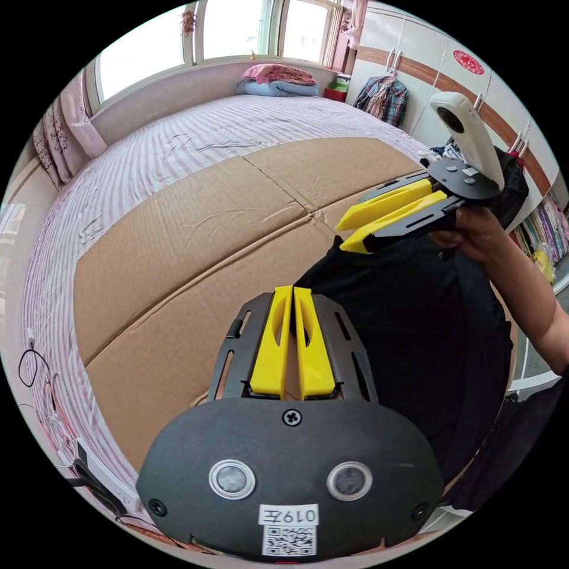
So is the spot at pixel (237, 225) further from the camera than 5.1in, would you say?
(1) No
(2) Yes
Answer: 2
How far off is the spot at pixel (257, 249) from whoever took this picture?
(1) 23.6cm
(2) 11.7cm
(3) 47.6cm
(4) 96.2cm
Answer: 1
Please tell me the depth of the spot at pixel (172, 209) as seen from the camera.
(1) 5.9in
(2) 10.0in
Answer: 2
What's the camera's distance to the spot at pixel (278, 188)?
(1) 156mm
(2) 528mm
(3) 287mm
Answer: 3
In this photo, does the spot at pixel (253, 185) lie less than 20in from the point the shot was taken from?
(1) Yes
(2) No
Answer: 1
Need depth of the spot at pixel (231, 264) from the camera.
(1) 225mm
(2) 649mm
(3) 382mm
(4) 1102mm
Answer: 1
